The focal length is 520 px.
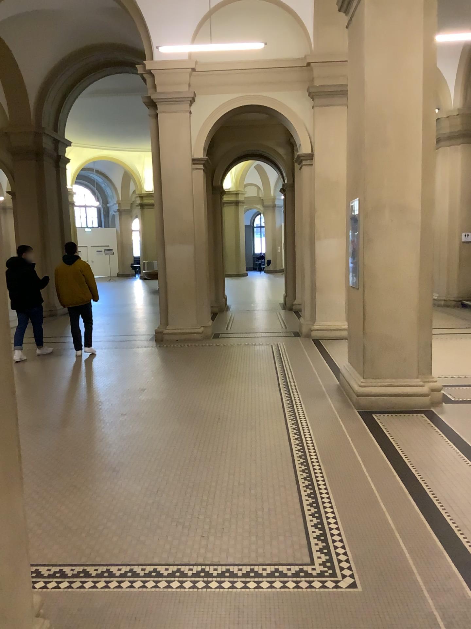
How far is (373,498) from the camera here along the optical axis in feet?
10.8

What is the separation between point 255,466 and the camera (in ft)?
12.6

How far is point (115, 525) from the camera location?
307 cm

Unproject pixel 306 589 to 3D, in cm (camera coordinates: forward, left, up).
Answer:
(247, -34, -134)

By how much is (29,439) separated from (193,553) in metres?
2.26

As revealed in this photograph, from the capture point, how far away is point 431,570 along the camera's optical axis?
102 inches

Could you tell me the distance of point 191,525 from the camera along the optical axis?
3.05m

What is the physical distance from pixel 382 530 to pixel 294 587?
71 cm

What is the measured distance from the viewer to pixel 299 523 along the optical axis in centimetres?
305

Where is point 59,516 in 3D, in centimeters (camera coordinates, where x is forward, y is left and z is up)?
(319, 108, -127)

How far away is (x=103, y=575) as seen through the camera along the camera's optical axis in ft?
8.59

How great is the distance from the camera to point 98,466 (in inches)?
153

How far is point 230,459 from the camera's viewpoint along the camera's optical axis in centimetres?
398

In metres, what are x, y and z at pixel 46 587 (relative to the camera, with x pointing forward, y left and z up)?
(2.55, 0.92, -1.37)
